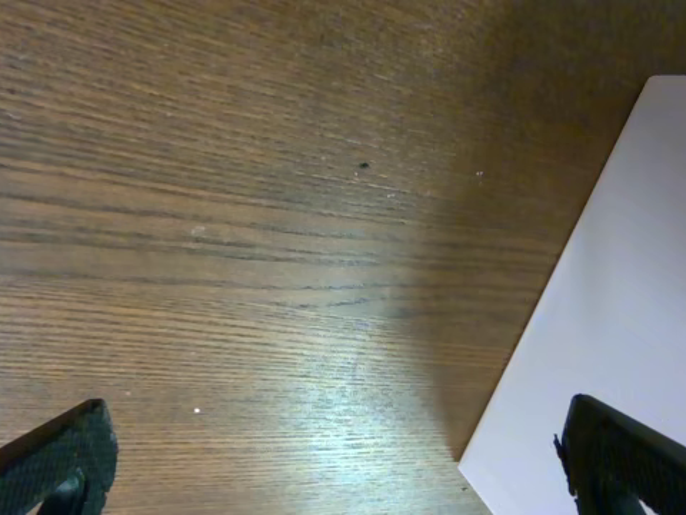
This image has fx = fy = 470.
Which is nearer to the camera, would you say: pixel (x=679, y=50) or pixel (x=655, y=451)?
Pixel (x=655, y=451) is nearer.
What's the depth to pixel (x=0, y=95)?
Depth: 11.3 cm.
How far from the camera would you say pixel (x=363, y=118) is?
It's roughly 14.7 cm from the lens.
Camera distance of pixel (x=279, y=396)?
Its depth is about 17.4 cm.
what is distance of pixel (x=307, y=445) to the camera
Looks like 18.8 cm.
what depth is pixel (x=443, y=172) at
Close to 16.4 cm.
